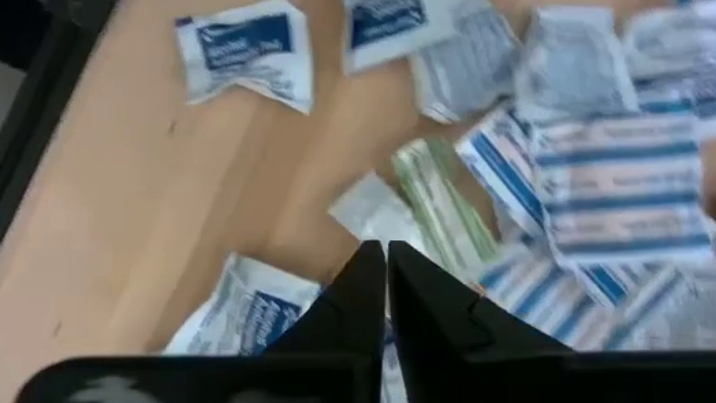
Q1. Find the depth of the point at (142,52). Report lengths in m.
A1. 0.171

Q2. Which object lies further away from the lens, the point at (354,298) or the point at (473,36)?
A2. point at (473,36)

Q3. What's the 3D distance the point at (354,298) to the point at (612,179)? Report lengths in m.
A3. 0.129

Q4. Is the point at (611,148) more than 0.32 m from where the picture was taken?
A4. No

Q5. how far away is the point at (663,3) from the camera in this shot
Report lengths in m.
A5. 0.167

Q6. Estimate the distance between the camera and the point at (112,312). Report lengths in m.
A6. 0.174

